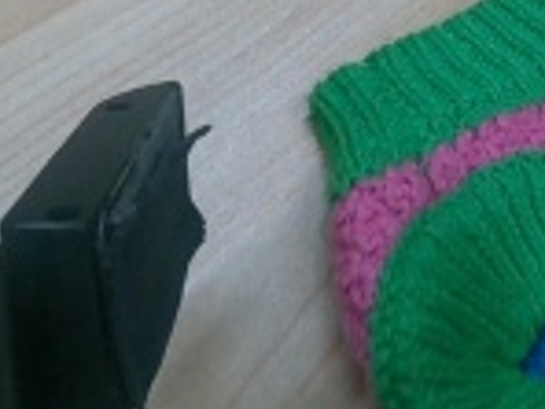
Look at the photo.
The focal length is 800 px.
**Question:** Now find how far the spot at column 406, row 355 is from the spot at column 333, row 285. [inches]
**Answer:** Approximately 0.7 in

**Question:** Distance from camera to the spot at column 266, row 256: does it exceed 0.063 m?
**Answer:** Yes

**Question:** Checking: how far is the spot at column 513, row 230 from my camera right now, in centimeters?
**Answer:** Approximately 12.2 cm

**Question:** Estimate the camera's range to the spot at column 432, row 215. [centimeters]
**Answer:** Approximately 12.1 cm

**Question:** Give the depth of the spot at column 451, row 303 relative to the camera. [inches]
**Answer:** Approximately 4.6 in

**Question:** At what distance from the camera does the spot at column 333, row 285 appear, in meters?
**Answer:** Approximately 0.125 m

